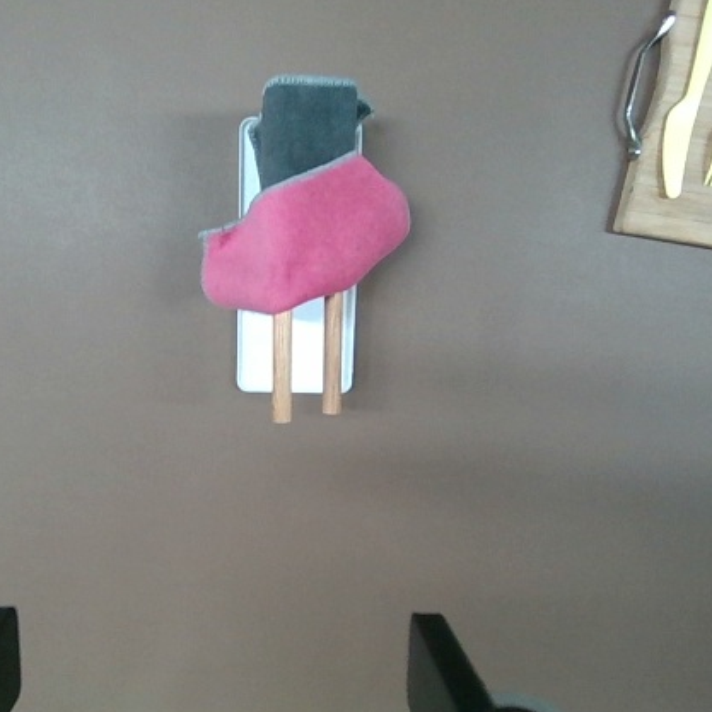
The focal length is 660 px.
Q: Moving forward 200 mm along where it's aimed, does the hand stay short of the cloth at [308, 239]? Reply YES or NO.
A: YES
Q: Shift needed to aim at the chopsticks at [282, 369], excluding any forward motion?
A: 28 mm right; 56 mm up
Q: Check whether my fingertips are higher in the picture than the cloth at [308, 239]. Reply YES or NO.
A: NO
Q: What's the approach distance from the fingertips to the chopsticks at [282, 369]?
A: 334 mm
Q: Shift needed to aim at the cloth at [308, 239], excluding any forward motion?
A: 45 mm right; 149 mm up
